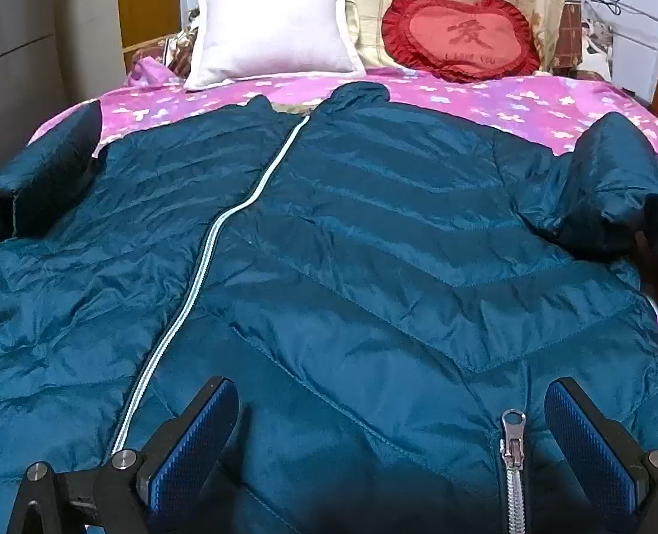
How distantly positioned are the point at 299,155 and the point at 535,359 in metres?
0.273

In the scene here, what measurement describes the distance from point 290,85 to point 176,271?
1.903ft

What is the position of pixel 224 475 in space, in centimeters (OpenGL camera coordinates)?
(-4.3, -7.9, -12.0)

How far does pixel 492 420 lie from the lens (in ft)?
0.416

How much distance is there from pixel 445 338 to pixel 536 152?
0.872 ft

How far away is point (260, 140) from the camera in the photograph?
1.196ft

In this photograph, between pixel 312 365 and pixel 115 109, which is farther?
pixel 115 109

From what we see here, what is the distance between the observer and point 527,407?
0.127m

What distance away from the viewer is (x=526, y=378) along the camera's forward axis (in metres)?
0.136

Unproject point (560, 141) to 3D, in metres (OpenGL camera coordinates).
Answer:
(0.325, 0.186, -0.424)

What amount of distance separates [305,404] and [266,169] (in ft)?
0.779

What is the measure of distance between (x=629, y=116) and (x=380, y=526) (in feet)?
2.677

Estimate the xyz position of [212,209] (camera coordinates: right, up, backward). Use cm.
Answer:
(-8.6, 4.2, -25.5)

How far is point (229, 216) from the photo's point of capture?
0.798 feet

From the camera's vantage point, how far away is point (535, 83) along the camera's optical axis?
28.29 inches

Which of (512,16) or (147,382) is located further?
(512,16)

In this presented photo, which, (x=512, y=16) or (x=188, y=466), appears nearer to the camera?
(x=188, y=466)

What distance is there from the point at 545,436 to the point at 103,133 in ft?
2.508

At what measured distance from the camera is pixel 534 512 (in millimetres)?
96

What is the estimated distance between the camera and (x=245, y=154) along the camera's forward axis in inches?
13.45

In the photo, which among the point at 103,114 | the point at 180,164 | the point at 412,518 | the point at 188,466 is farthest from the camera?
the point at 103,114

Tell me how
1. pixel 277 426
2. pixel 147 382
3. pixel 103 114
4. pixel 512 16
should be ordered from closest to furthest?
pixel 277 426
pixel 147 382
pixel 103 114
pixel 512 16

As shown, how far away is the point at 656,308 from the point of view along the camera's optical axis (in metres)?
0.180
